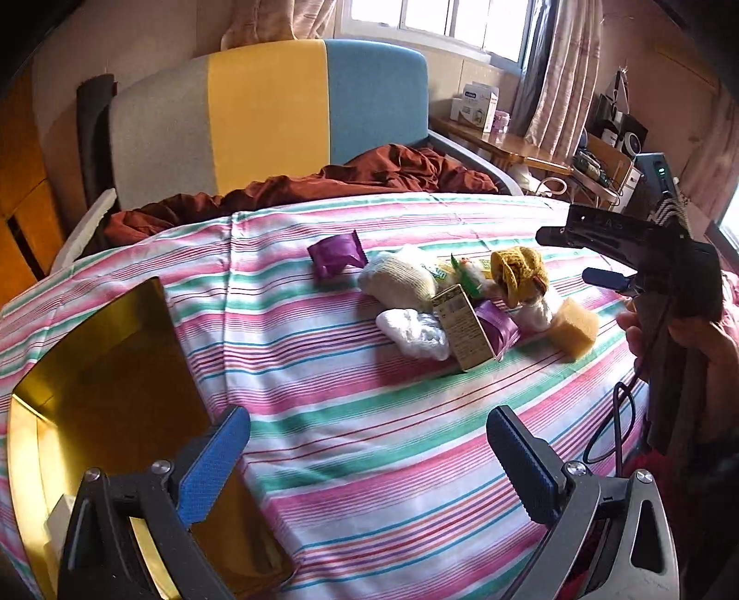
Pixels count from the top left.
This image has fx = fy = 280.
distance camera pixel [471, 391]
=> 23.4 centimetres
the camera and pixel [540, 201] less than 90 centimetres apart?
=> yes
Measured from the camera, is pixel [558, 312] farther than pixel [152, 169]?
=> no
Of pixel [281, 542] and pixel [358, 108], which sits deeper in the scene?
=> pixel [358, 108]
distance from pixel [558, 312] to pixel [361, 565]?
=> 31.1 centimetres
